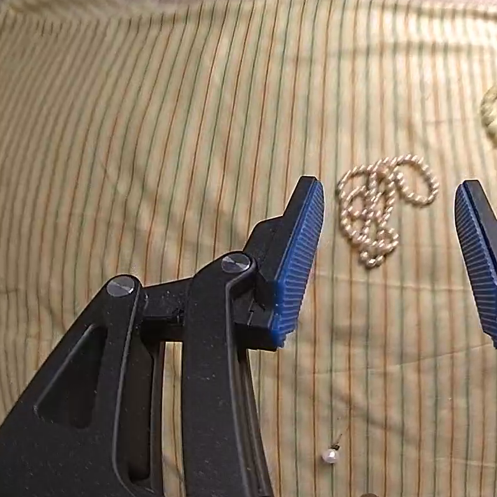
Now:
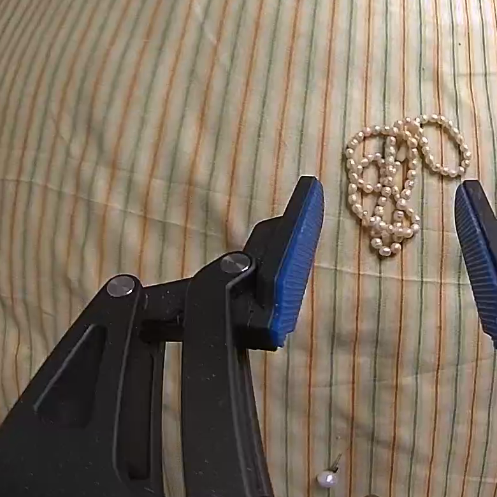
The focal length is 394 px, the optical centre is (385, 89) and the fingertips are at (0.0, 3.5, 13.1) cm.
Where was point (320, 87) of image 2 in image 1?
[316, 137]
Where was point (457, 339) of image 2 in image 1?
[433, 334]
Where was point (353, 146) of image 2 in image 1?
[343, 182]
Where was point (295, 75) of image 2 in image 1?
[296, 128]
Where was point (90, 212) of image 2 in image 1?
[135, 237]
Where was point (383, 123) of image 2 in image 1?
[366, 163]
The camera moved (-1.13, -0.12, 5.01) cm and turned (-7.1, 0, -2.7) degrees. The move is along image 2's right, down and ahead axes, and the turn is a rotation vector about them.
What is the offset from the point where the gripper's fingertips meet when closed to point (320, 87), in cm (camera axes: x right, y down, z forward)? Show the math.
In image 1: (316, 137)
Lens distortion: small
With the camera's turn undone = (316, 137) rotated by (7.1, 0, 2.7) degrees = (315, 85)
Parallax in x = 315 - 320 = -5 px, too small to triangulate
Estimated depth: about 17.9 cm
Right of the camera = (x - centre x) * depth / focal length = (320 - 385) * 17.9 / 394 = -3.0 cm
Down from the camera = (y - centre y) * depth / focal length = (87 - 89) * 17.9 / 394 = -0.1 cm
From the fingertips = (right, down, depth) - fingertips = (-3.0, -0.1, 17.9) - (0.0, 3.5, 13.1) = (-3.0, -3.6, 4.8) cm
Between the fingers? no
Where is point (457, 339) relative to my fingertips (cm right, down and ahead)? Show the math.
In image 1: (433, 334)
Lens distortion: noticeable, but triangulation still works here
With the camera's turn undone = (433, 334) rotated by (7.1, 0, 2.7) degrees = (420, 273)
Parallax in y = 273 - 339 = -66 px
Pixels from centre = 273 - 89 = 184 px
Depth = (focal length * move down - pixels from centre * move ahead) / parallax = (394 * (-0.12) - 184 * 5.01) / (-66) = (-47.28 - 921.84) / (-66) = -969.12 / (-66) = 14.7 cm
Right of the camera: about 3.2 cm
Down from the camera: about 11.1 cm
From the fingertips = (right, down, depth) - fingertips = (3.2, 11.1, 14.7) - (0.0, 3.5, 13.1) = (3.2, 7.6, 1.6) cm
Between the fingers? no
